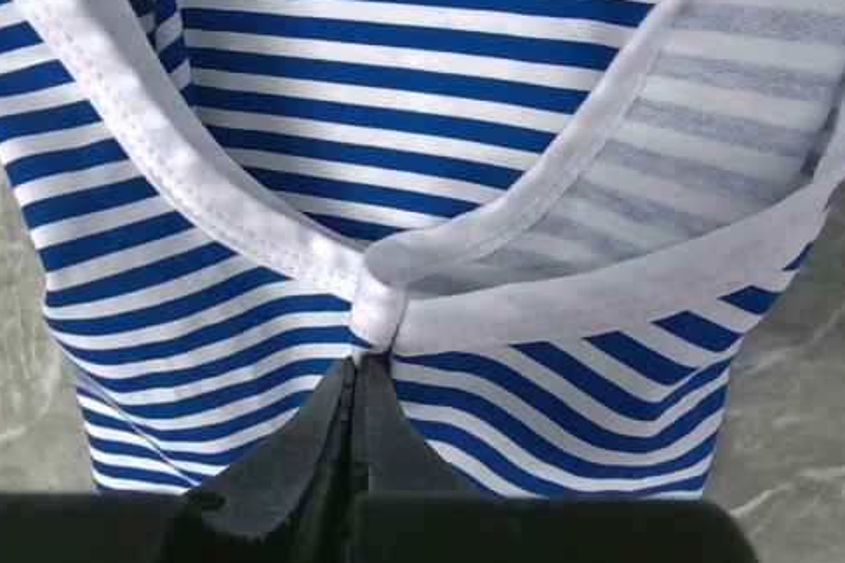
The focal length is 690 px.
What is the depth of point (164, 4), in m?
0.15
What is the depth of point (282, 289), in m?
0.17
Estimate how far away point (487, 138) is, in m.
0.15
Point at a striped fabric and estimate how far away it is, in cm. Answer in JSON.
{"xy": [545, 94], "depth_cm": 14.0}
